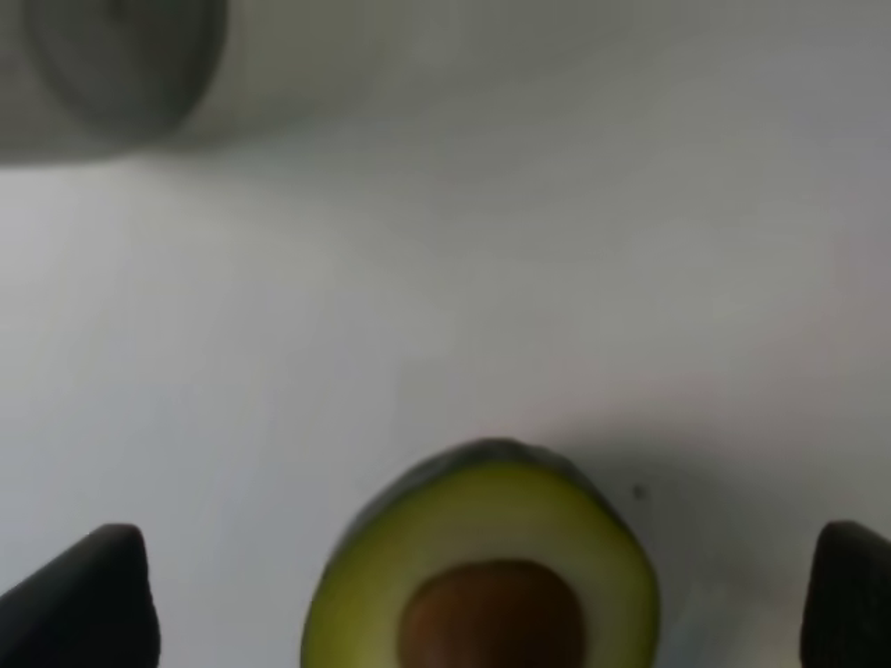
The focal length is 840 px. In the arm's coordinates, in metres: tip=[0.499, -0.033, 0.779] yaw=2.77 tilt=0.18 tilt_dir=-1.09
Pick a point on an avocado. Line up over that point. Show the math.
Avocado: at (479, 515)
Where the gripper would land: (488, 491)
Error right in the picture ≈ -0.001 m
Error up in the picture ≈ -0.005 m
Picture right, in the arm's axes = (cos(yaw), sin(yaw)) = (cos(2.77), sin(2.77)) = (-0.932, 0.363)
Picture up, in the arm's axes = (-sin(yaw), cos(yaw)) = (-0.363, -0.932)
Move = error right × picture right + error up × picture up = -0.001 × (-0.932, 0.363) + (-0.005) × (-0.363, -0.932) = (0.003, 0.004) m
Target = tip + move = (0.499, -0.033) + (0.003, 0.004) = (0.502, -0.029) m
Distance to move = √(0.003² + 0.004²) = 0.005 m
Lined up to begin with (within 0.02 m)? 0.005 < 0.02, so yes
